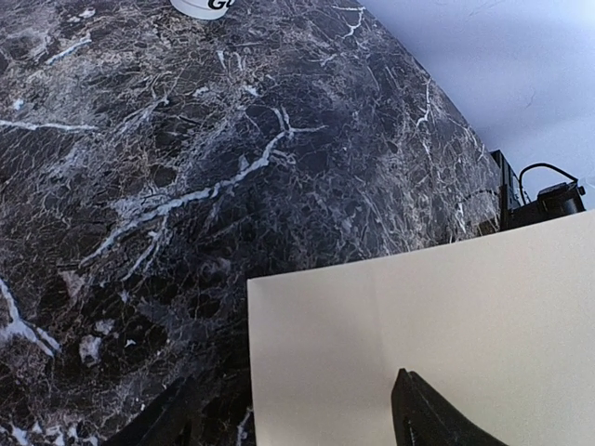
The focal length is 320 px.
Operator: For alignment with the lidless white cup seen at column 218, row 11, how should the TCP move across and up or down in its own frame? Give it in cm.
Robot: left 7.2 cm, up 16.9 cm
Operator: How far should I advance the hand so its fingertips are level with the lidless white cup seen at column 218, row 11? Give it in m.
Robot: 0.247 m
